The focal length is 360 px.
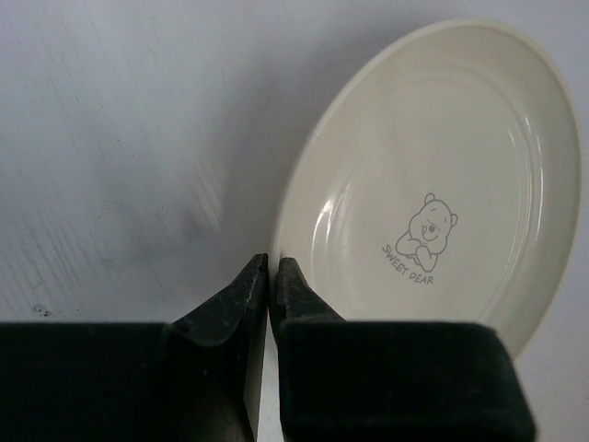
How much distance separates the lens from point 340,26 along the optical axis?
0.548 ft

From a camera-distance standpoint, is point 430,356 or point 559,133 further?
point 559,133

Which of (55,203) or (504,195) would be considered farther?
(504,195)

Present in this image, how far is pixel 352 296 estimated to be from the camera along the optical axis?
182mm

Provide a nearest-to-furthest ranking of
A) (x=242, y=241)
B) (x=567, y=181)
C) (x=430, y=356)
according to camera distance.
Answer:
(x=430, y=356) → (x=242, y=241) → (x=567, y=181)

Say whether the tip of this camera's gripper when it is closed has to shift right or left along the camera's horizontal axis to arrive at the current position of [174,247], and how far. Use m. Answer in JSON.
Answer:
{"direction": "left", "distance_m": 0.042}

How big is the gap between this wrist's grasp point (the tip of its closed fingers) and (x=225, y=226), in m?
0.028

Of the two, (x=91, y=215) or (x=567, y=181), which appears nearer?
(x=91, y=215)

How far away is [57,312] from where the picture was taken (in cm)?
13.8

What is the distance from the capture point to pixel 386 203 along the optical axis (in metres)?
0.183

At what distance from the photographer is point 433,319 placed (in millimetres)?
206

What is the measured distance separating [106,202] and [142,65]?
54mm

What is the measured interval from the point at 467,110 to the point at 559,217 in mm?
111

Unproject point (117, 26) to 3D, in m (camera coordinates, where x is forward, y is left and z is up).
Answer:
(0.133, 0.063, 0.074)

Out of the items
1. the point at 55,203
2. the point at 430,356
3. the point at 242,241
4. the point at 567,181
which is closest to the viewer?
the point at 430,356

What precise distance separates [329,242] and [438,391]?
0.142m

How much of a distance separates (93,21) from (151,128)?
0.042 meters

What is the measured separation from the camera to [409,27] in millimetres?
181

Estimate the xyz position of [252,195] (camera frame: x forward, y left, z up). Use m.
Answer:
(0.159, 0.015, 0.013)

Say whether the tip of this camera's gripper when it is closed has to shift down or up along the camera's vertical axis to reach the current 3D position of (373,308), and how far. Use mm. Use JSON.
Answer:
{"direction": "down", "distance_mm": 27}

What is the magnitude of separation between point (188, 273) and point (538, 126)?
0.716ft

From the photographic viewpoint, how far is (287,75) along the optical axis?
160 millimetres

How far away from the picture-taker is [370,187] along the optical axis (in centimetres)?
17.8

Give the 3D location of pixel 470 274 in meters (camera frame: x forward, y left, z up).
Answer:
(0.215, -0.110, -0.030)

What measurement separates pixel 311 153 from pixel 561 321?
0.239 metres

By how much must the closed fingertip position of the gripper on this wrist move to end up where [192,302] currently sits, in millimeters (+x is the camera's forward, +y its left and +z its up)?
(8, 36, -17)

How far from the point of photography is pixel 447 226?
0.201m
